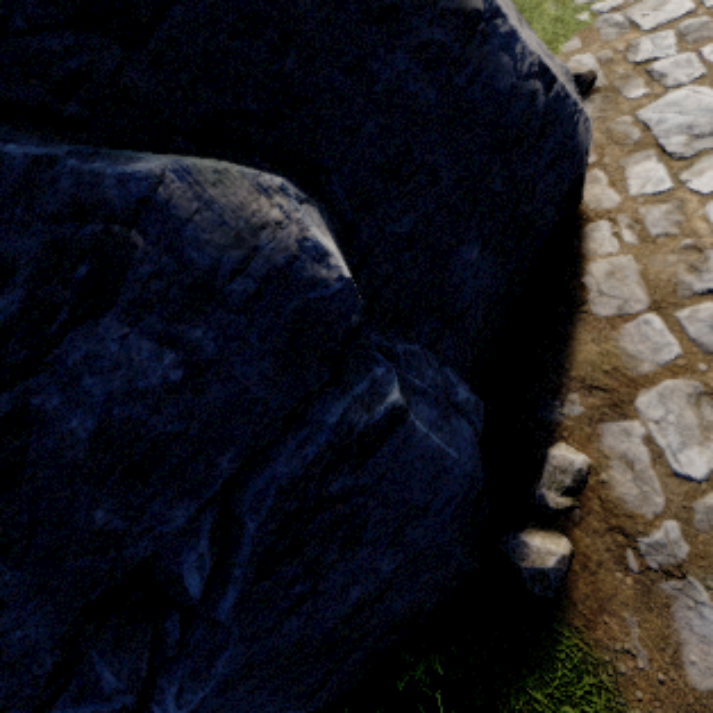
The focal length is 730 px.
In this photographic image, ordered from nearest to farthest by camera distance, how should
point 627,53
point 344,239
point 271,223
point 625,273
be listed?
1. point 271,223
2. point 344,239
3. point 625,273
4. point 627,53

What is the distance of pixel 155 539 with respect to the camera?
199 cm

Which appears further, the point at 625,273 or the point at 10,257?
the point at 625,273

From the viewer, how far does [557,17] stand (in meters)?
4.90

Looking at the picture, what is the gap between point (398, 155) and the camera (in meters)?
2.45

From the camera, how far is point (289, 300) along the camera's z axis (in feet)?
6.67

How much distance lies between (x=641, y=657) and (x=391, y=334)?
5.18 ft

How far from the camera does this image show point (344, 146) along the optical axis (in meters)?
2.29

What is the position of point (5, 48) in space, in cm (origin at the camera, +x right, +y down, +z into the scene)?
(-84, -74, 160)

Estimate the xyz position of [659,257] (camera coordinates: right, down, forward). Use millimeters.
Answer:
(1486, -511, 3639)

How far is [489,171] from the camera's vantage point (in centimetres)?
281

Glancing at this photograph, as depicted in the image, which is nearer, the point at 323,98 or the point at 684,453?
the point at 323,98

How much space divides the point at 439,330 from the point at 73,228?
65.4 inches

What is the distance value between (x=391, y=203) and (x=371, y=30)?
23.5 inches

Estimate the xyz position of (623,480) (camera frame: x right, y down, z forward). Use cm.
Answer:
(113, 50, 329)

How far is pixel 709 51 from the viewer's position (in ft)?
13.7

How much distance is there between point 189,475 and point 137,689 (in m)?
0.66

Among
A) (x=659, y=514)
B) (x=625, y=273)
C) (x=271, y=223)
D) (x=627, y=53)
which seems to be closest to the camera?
(x=271, y=223)

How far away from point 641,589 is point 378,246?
176 cm

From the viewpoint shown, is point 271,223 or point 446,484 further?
point 446,484

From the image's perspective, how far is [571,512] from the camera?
3315mm

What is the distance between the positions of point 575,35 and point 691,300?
2.25 m

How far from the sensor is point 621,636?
10.2 feet
